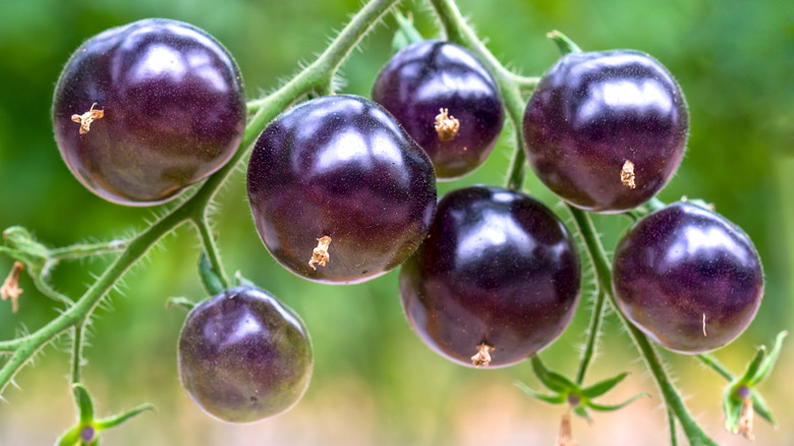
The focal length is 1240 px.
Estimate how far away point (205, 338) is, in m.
0.230
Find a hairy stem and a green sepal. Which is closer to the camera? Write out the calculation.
Hairy stem: pixel (591, 335), depth ~ 25.2 cm
Green sepal: pixel (121, 417), depth ~ 22.4 cm
Depths: 22.4 < 25.2
Closer to the camera: green sepal
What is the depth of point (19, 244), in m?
0.250
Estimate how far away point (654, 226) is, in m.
0.232
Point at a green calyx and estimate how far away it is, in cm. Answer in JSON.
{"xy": [574, 391], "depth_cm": 24.4}
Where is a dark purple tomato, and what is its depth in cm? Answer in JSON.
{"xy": [148, 110], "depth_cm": 21.0}
